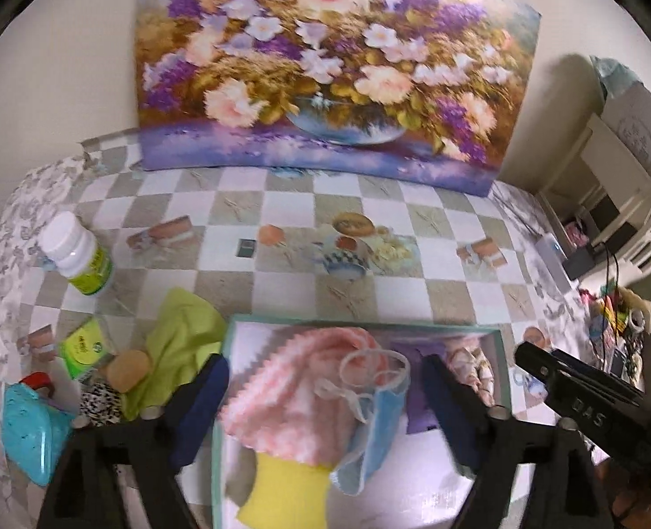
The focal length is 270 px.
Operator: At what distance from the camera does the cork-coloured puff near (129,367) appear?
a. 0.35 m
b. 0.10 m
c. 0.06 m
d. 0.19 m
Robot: d.
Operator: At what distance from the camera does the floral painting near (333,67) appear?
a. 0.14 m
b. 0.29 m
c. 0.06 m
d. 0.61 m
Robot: b.
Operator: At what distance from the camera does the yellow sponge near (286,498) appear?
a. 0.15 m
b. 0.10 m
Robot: a.
